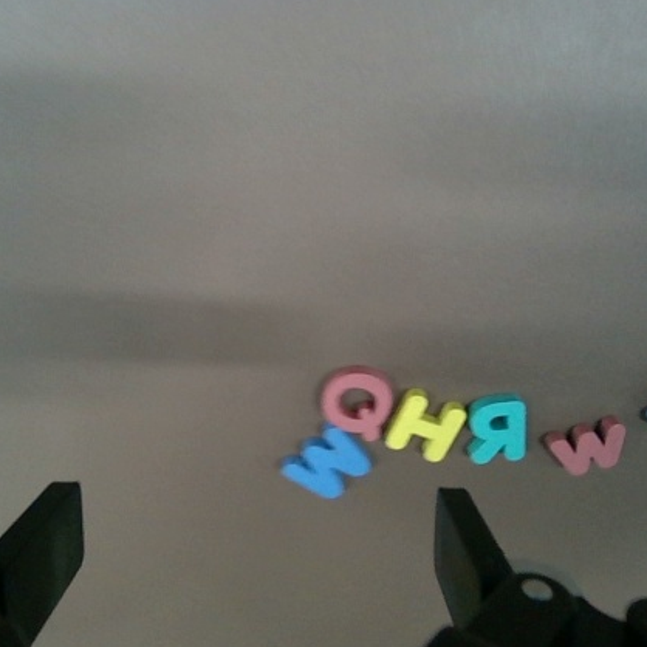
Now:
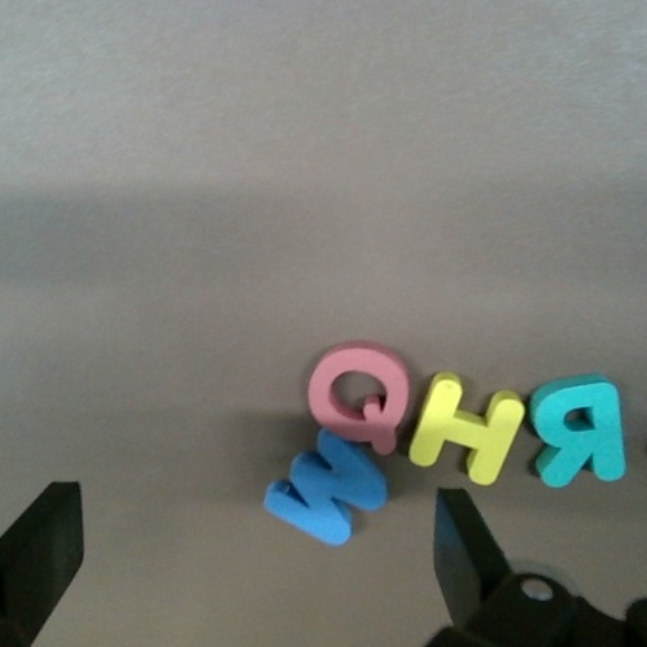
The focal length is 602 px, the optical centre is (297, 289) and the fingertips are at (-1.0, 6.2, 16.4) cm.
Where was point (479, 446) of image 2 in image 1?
[433, 437]
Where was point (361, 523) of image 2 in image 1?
[350, 485]
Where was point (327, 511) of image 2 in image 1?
[326, 476]
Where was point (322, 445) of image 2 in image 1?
[327, 433]
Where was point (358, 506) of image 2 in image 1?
[349, 473]
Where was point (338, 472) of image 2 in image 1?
[337, 452]
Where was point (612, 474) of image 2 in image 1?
[516, 456]
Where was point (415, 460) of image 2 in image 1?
[391, 445]
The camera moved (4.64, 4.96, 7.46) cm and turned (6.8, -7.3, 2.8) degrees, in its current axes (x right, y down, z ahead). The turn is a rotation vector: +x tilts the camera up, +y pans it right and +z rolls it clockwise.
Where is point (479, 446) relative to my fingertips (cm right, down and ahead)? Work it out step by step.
Match in image 1: (433, 437)
Lens distortion: small
With the camera's turn undone = (433, 437) rotated by (-6.8, 7.3, -2.8) degrees = (533, 514)
Shift in y = 514 − 446 = 68 px
Pixels from centre = 514 − 289 = 225 px
Depth = (focal length × move down − pixels from centre × move ahead) / shift = (602 × 4.96 − 225 × 7.46) / 68 = (2985.92 − 1678.5) / 68 = 1307.42 / 68 = 19.2 cm
Right of the camera = (x − centre x) × depth / focal length = (479 − 297) × 19.2 / 602 = 5.8 cm
Down from the camera = (y − centre y) × depth / focal length = (446 − 289) × 19.2 / 602 = 5.0 cm
From the fingertips = (right, down, depth) − fingertips = (5.8, 5.0, 19.2) − (-1.0, 6.2, 16.4) = (6.8, -1.2, 2.8) cm
Between the fingers? no
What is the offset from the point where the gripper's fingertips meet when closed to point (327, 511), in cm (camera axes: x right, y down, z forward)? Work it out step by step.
Match in image 1: (326, 476)
Lens distortion: small
With the camera's turn undone = (326, 476) rotated by (-6.8, 7.3, -2.8) degrees = (419, 558)
Shift in x = 419 − 327 = 92 px
Pixels from centre = 419 − 297 = 122 px
Depth = (focal length × move right − pixels from centre × move ahead) / shift = (602 × 4.64 − 122 × 7.46) / 92 = (2793.28 − 910.12) / 92 = 1883.16 / 92 = 20.5 cm
Right of the camera = (x − centre x) × depth / focal length = (327 − 297) × 20.5 / 602 = 1.0 cm
Down from the camera = (y − centre y) × depth / focal length = (511 − 289) × 20.5 / 602 = 7.6 cm
From the fingertips = (right, down, depth) − fingertips = (1.0, 7.6, 20.5) − (-1.0, 6.2, 16.4) = (2.0, 1.4, 4.1) cm
Between the fingers? no
